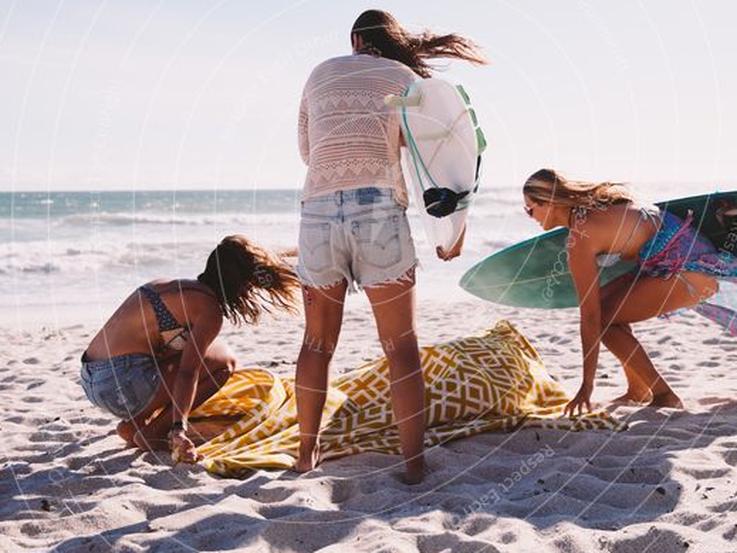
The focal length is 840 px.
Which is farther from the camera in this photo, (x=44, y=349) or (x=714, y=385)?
(x=44, y=349)

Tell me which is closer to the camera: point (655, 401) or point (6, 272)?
point (655, 401)

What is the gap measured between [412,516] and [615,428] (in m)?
1.46

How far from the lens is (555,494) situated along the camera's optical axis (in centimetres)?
350

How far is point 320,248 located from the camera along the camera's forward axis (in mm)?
3591

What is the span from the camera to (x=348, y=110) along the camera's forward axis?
11.6 ft

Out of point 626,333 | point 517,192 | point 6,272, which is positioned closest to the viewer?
point 626,333

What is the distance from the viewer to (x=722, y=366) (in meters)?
5.95

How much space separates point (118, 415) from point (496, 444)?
6.20ft

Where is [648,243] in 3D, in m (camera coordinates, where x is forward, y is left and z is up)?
(4.78, -1.61, 0.19)

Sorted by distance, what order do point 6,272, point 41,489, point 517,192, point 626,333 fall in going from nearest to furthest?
point 41,489
point 626,333
point 6,272
point 517,192

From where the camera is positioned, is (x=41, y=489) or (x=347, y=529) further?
(x=41, y=489)

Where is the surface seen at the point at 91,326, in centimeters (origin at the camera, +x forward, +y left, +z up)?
(895, 293, -52)

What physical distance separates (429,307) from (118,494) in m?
6.95

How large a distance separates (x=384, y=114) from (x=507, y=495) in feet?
5.53

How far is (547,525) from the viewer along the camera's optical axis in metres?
3.20

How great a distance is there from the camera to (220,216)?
89.9 ft

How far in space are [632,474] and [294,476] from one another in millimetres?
1491

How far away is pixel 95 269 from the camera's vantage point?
14697 millimetres

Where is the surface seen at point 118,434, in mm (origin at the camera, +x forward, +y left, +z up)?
(4573, 1347, -847)

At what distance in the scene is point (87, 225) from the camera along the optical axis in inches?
935

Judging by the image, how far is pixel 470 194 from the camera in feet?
12.1

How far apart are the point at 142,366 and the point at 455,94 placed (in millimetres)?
2028
